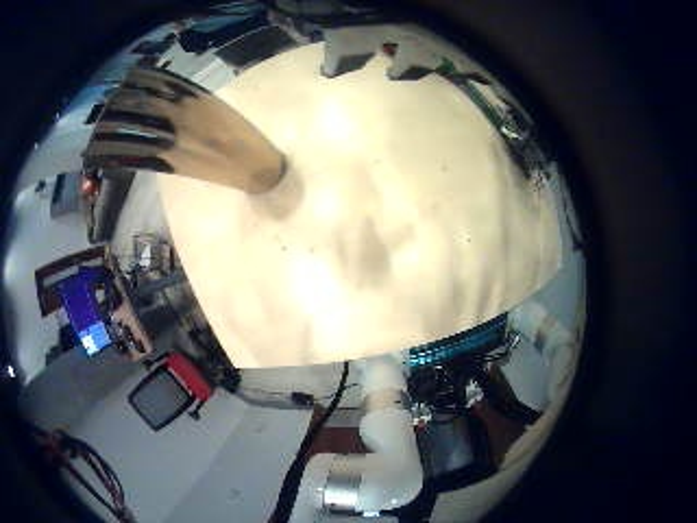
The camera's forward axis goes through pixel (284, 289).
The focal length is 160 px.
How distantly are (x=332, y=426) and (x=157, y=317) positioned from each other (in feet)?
7.42

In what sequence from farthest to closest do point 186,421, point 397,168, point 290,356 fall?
point 186,421 > point 290,356 > point 397,168

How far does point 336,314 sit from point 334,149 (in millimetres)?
307

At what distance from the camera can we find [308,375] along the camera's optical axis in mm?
1333

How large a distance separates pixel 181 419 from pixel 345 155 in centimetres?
221.0

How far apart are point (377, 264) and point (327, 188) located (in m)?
0.16

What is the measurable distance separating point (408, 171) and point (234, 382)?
80.09 inches

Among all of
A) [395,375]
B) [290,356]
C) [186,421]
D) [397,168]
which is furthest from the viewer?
[186,421]

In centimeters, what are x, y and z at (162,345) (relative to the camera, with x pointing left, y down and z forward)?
(153.4, 68.2, 162.1)

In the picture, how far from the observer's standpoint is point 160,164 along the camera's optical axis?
9.9cm

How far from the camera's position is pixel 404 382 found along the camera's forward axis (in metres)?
0.26

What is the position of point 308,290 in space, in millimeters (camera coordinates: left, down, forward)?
(-40, 2, 316)

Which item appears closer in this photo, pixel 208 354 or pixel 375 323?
pixel 375 323

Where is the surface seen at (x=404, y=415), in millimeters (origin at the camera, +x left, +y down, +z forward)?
(-190, 205, 183)

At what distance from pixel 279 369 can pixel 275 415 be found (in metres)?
0.61

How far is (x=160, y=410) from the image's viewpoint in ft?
3.10

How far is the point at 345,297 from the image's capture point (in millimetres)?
295

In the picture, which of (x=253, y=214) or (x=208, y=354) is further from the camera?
(x=208, y=354)

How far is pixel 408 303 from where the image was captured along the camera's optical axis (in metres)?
0.26

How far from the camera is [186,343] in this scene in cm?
181.5

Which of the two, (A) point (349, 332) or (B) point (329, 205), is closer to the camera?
(B) point (329, 205)

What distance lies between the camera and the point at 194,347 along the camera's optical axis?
5.800 ft

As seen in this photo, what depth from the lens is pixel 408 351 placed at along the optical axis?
1.041ft
